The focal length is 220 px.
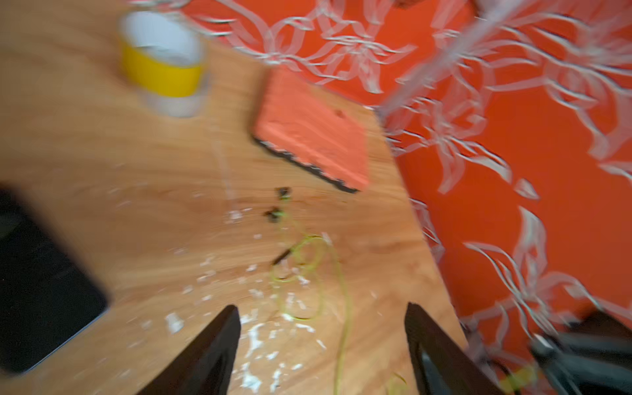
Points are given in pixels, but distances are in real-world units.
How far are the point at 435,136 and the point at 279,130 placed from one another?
0.572 meters

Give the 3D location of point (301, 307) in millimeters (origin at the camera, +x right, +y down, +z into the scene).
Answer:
(-27, 162, 330)

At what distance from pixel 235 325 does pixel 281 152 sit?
33.3cm

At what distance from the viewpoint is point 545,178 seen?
530 millimetres

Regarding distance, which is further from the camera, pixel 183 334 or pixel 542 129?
pixel 542 129

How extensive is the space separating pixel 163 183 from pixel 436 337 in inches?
12.92

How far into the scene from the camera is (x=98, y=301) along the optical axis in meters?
0.211

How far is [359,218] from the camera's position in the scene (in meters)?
0.497

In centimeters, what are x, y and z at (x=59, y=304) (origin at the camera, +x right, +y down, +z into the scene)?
(-23.1, 9.4, 19.6)

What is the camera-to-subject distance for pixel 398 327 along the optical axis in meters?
0.429

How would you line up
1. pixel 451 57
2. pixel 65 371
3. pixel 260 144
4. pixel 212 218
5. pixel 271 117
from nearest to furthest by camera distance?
pixel 65 371 → pixel 212 218 → pixel 271 117 → pixel 260 144 → pixel 451 57

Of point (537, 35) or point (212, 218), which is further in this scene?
point (537, 35)

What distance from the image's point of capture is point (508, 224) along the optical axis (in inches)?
22.95

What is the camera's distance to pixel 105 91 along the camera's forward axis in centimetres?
29.2

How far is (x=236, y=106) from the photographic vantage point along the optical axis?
1.362ft

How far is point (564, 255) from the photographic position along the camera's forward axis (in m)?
0.507

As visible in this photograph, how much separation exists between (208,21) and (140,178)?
34.7 cm

